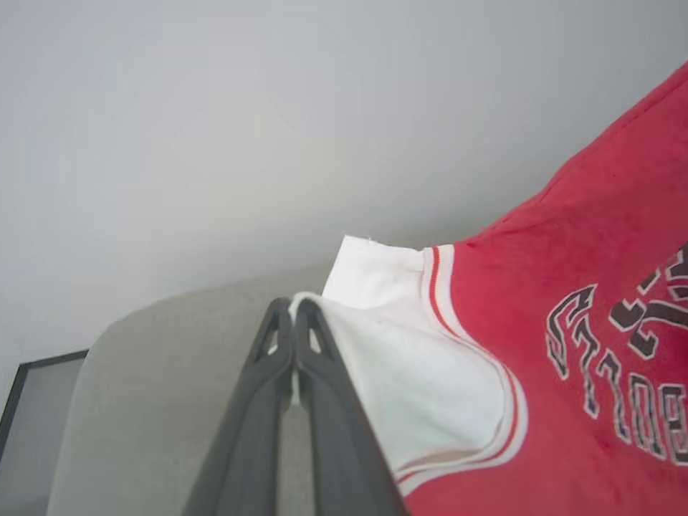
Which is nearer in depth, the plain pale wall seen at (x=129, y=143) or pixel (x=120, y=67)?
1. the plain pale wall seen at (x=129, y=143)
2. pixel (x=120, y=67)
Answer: 2.
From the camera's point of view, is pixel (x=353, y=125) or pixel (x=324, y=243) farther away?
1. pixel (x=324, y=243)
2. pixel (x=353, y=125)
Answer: 1.
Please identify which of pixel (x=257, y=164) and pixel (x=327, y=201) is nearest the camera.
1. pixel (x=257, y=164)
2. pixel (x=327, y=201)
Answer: 1.
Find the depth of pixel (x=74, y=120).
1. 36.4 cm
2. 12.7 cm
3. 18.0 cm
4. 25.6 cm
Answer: 1.
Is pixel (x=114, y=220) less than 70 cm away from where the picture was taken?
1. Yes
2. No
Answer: 1.
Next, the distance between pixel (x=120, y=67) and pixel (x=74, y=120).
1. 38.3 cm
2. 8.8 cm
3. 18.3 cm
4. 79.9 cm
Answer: 2.
